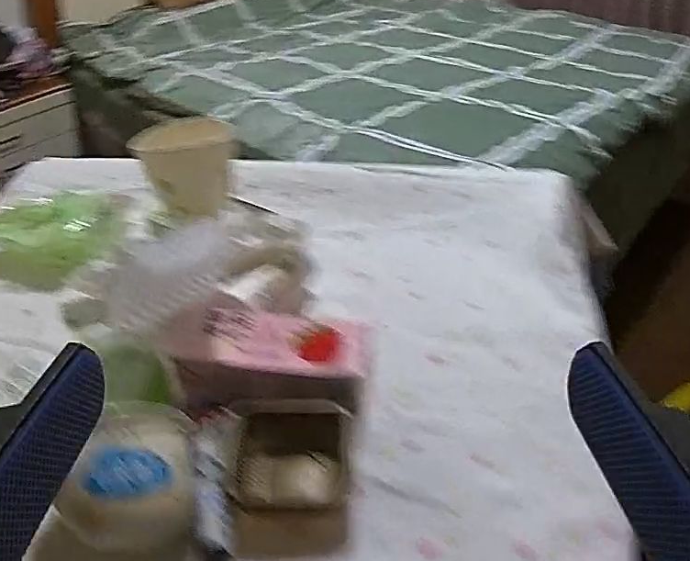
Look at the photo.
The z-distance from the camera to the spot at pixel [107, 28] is 2.07 metres.
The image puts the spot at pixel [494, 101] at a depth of 1.23 metres.
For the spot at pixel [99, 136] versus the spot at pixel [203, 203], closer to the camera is the spot at pixel [203, 203].
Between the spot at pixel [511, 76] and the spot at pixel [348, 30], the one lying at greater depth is the spot at pixel [348, 30].
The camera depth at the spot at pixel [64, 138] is 1.96 metres.
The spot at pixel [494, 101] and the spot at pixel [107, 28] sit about 1.72 metres from each other.
